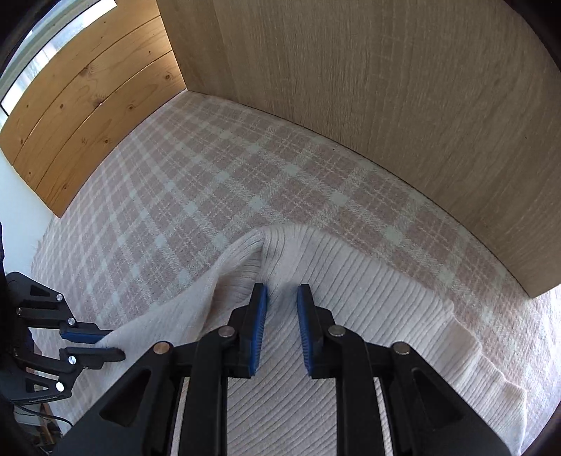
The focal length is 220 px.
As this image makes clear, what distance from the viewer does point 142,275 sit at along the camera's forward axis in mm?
187

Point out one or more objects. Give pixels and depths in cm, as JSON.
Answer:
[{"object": "light wooden panel", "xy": [386, 87], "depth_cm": 10.4}, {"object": "sweater", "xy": [368, 298], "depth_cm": 12.8}]

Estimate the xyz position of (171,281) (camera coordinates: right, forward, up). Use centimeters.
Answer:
(-10.2, 17.7, -4.4)

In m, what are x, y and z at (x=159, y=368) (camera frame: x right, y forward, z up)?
(-0.043, 0.056, -0.048)

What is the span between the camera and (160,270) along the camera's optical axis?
0.606ft

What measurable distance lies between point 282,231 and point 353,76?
122 millimetres

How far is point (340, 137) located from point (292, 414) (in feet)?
0.71

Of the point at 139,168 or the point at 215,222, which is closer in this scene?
the point at 215,222

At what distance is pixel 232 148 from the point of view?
0.23 metres

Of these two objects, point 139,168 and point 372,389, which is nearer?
point 372,389

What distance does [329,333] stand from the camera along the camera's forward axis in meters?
0.08

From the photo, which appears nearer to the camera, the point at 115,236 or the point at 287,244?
the point at 287,244

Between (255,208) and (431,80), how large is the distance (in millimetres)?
171

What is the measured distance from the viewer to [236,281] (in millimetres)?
146

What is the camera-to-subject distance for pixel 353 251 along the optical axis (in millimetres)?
140

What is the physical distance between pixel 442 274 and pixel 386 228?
2.41 inches

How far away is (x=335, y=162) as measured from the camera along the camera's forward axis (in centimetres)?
19.3

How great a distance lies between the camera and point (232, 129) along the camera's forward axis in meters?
0.25
